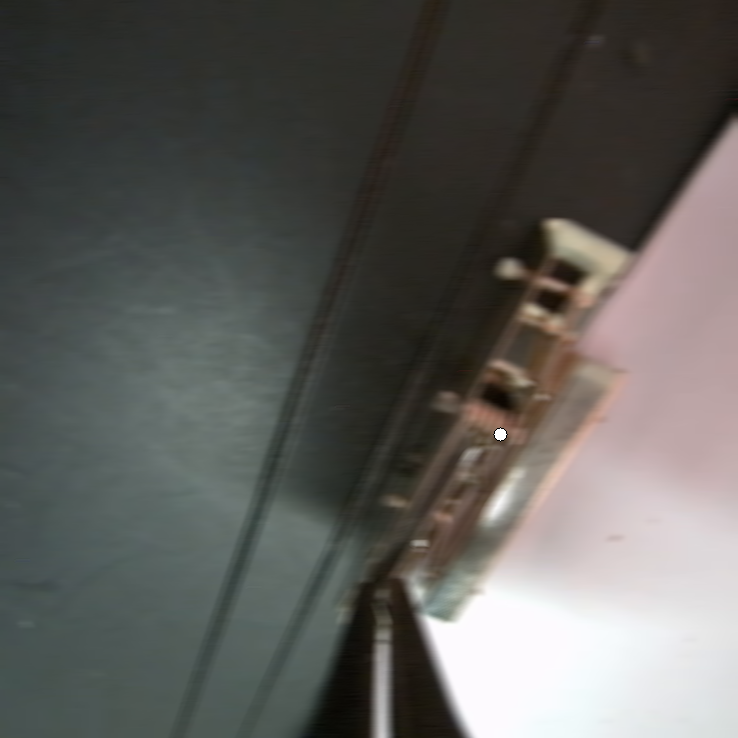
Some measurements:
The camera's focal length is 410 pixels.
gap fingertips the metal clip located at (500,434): 0.047m.
